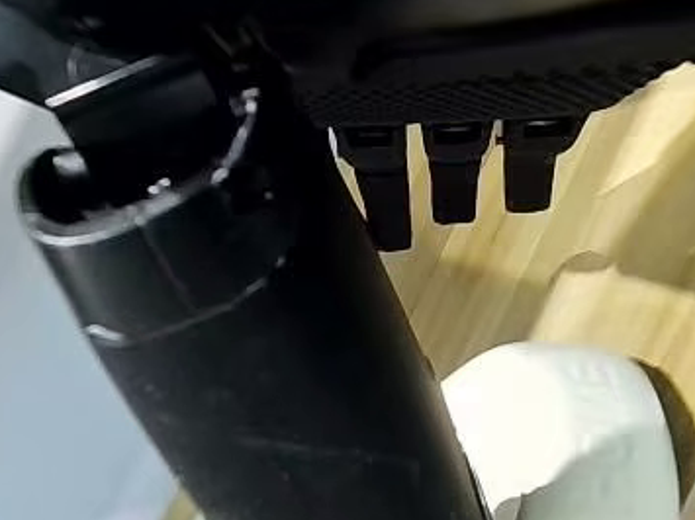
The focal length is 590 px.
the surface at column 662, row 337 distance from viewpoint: 175 millimeters
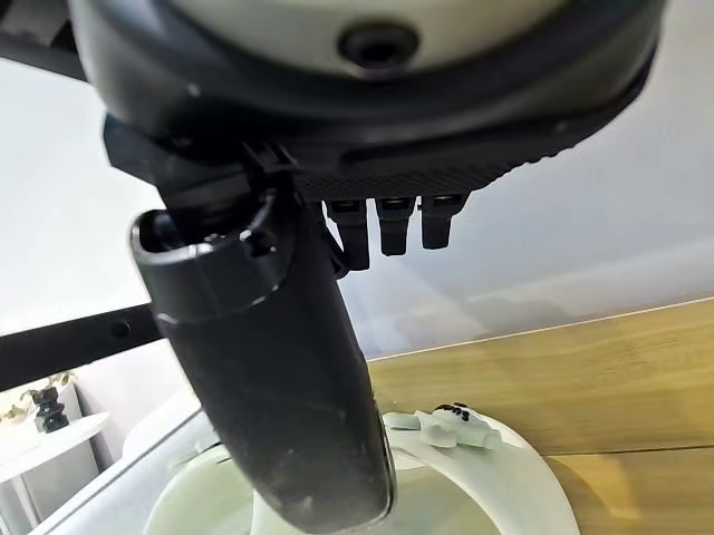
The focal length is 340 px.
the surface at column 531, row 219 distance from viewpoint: 236 millimeters
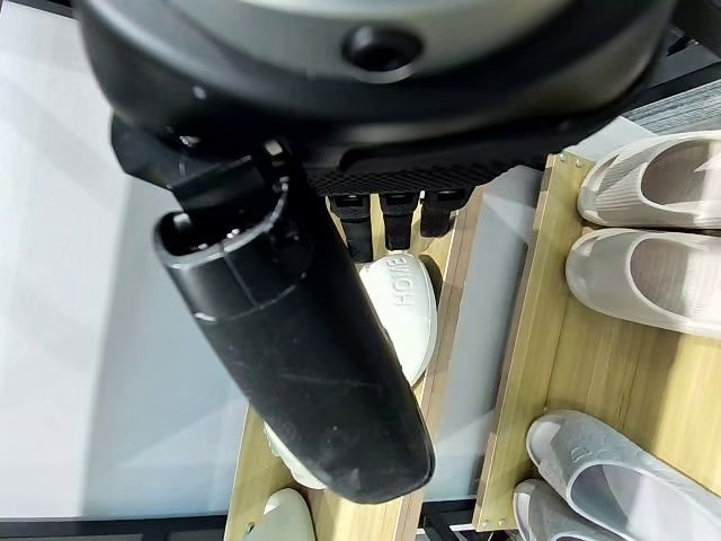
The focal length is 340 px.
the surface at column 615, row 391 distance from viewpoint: 439 millimeters
